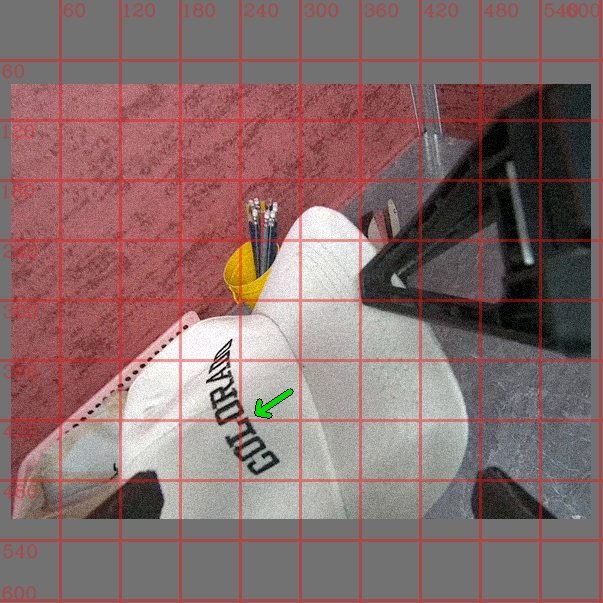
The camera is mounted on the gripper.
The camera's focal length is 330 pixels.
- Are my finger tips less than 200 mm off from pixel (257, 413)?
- Yes.
